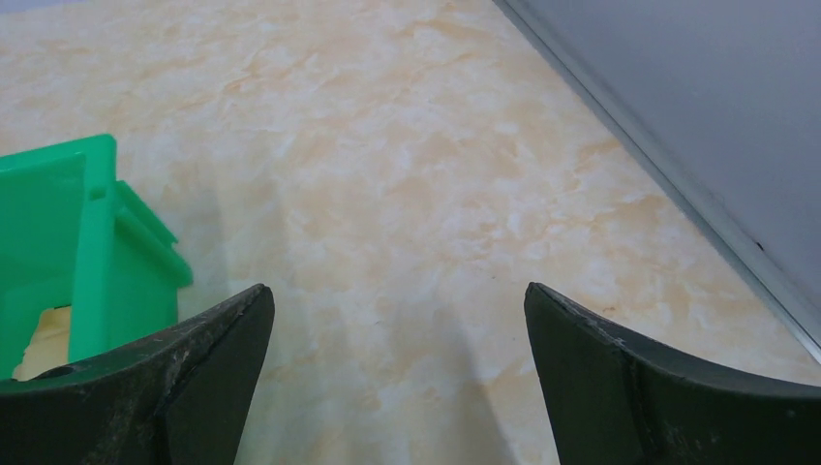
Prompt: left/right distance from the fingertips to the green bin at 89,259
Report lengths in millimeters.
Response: left: 110

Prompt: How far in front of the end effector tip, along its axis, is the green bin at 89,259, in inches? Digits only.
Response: 0.3

